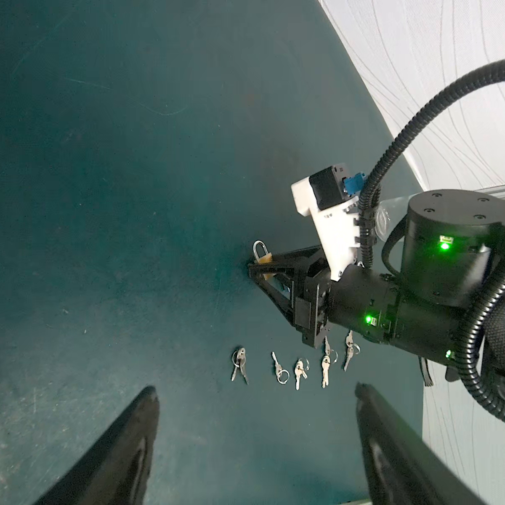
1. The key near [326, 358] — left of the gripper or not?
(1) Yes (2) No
(2)
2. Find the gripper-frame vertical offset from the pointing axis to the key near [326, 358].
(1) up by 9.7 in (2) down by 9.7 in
(2)
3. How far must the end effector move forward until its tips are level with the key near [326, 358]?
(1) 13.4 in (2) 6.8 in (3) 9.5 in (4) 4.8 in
(3)
